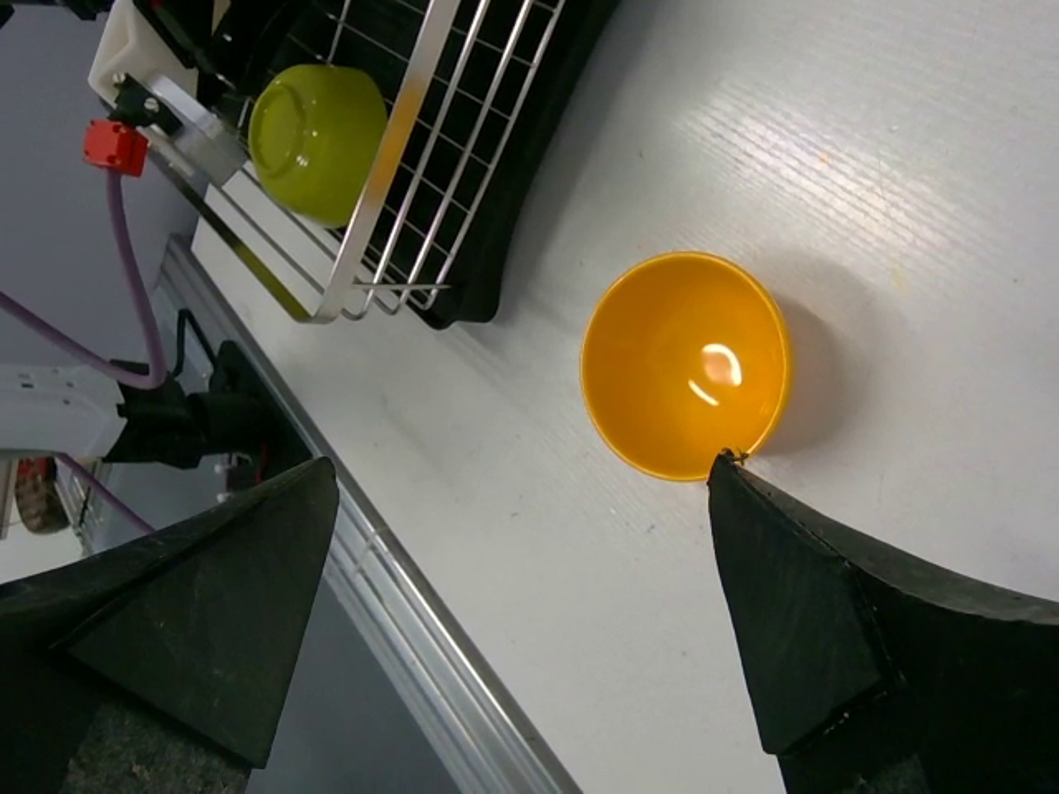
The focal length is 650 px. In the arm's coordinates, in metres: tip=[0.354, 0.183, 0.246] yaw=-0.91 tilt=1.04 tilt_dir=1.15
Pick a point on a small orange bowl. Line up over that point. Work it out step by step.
Small orange bowl: pixel (685, 351)
Where the gripper would land: (821, 425)
Error right in the picture ≈ -0.065 m
Error up in the picture ≈ 0.038 m
Picture right, in the arm's axes = (cos(yaw), sin(yaw)) = (cos(-0.91), sin(-0.91)) = (0.614, -0.790)
Picture up, in the arm's axes = (-sin(yaw), cos(yaw)) = (0.790, 0.614)
Move = error right × picture right + error up × picture up = -0.065 × (0.614, -0.790) + 0.038 × (0.790, 0.614) = (-0.010, 0.075) m
Target = tip + move = (0.354, 0.183) + (-0.010, 0.075) = (0.344, 0.258) m
Distance to move = √((-0.010)² + 0.075²) = 0.076 m
Lined up before the move (within 0.02 m)? 0.076 ≥ 0.02, so no
